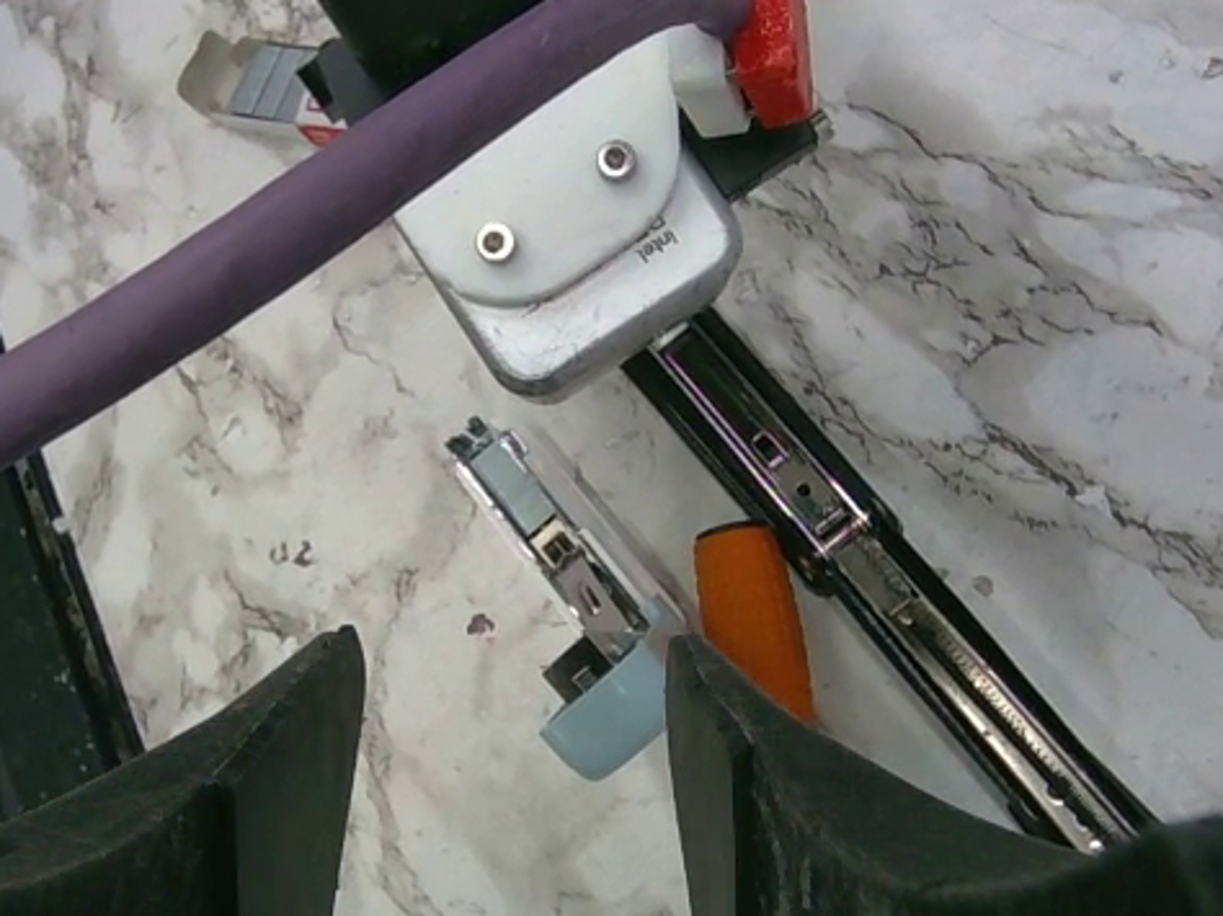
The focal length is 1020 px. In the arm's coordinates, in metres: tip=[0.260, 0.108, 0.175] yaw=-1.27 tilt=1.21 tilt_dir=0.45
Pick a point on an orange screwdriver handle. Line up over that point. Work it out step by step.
Orange screwdriver handle: at (749, 605)
Spot straight below the gripper: (619, 706)
Offset right in the image ≈ 0.012 m
Offset up in the image ≈ 0.037 m
Image right, in the arm's axes = (cos(yaw), sin(yaw)) = (cos(-1.27), sin(-1.27)) = (0.296, -0.955)
Image up, in the arm's axes = (-sin(yaw), cos(yaw)) = (0.955, 0.296)
Move = offset right · image right + offset up · image up = 0.012 · (0.296, -0.955) + 0.037 · (0.955, 0.296) = (0.039, -0.001) m
Target = tip + move = (0.260, 0.108) + (0.039, -0.001) = (0.299, 0.107) m
Distance to move = √(0.039² + (-0.001)²) = 0.039 m
Lined up already (within 0.02 m)? 0.039 ≥ 0.02, so no
